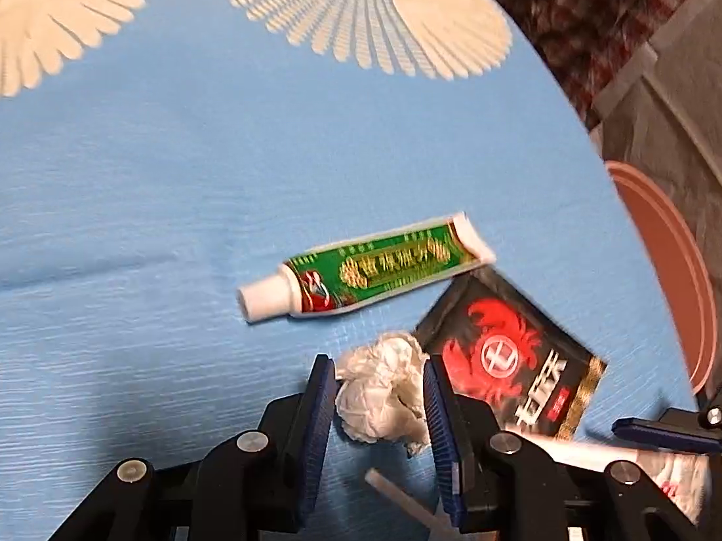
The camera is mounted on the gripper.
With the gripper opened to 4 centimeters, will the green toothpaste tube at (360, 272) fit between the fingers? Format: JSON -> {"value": true}
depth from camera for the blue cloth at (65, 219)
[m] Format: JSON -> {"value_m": 0.120}
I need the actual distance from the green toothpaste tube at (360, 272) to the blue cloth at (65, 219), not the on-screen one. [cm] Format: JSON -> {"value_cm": 12.1}
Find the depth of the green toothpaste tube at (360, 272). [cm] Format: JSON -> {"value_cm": 15.3}
